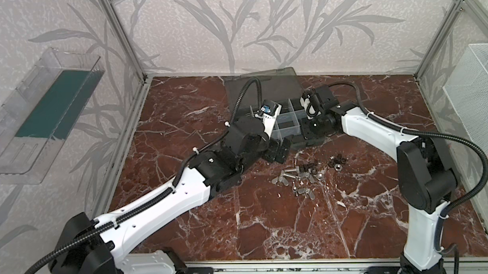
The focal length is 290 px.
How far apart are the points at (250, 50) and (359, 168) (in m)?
0.62
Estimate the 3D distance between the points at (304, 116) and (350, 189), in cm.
30.1
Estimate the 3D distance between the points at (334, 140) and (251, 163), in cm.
48.3
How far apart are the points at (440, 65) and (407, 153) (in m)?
0.81
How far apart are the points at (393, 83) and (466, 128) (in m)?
0.42
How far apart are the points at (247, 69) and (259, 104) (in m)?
0.63
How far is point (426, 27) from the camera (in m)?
1.12
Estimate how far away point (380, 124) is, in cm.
61.2
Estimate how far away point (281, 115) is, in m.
1.05
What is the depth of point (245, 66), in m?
1.26
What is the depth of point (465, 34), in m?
1.01
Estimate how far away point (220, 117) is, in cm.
110.3
